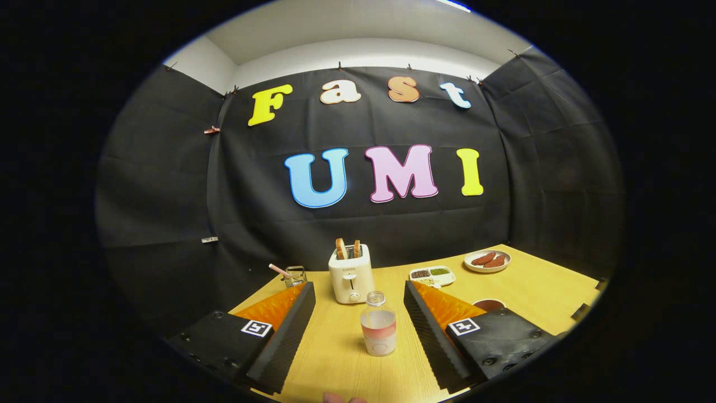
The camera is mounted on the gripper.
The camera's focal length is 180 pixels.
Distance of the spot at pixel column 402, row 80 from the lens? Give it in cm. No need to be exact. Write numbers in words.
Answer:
eighty-six centimetres
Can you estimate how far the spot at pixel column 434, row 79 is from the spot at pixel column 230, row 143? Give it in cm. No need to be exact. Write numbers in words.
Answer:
one hundred thirty-nine centimetres
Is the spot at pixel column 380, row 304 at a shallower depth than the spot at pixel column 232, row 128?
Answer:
yes
